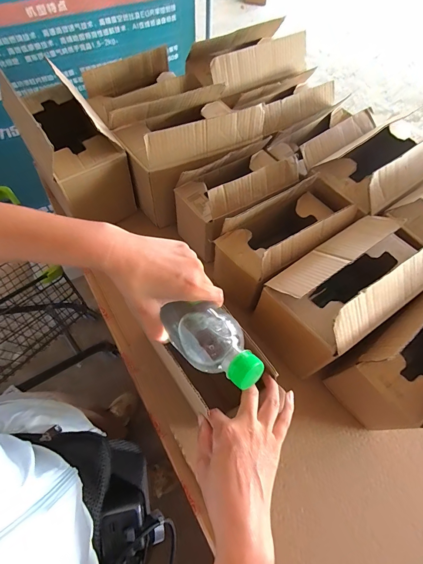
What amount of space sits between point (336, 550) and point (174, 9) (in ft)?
4.051

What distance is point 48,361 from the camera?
1.260 m

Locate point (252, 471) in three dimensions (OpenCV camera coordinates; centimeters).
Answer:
(3.7, 17.1, 27.4)

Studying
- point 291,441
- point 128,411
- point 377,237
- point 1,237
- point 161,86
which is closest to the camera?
point 1,237

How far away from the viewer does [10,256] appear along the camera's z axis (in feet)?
0.922

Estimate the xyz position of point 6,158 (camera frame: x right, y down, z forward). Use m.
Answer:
(-0.657, -0.396, 0.978)

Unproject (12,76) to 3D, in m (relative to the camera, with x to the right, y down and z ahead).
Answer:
(-0.531, -0.548, 0.814)

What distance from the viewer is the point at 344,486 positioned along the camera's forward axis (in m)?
0.451

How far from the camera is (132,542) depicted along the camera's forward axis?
1.132 feet

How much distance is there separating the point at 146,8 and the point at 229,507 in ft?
3.547

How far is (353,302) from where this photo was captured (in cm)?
36.4

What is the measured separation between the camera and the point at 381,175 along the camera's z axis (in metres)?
0.463

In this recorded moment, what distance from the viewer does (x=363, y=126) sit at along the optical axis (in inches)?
22.98

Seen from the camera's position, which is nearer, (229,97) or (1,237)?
(1,237)

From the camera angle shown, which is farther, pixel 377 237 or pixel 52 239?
pixel 377 237

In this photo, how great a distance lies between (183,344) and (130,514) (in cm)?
22.2

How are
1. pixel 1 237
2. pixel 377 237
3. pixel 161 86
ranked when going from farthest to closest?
pixel 161 86 → pixel 377 237 → pixel 1 237

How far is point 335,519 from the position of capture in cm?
43.3

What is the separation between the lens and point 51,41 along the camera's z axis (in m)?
0.783

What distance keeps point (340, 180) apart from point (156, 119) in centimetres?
35.8

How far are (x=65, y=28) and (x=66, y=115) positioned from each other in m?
0.376

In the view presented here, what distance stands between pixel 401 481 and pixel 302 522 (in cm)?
16.8

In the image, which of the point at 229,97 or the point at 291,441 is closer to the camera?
the point at 291,441
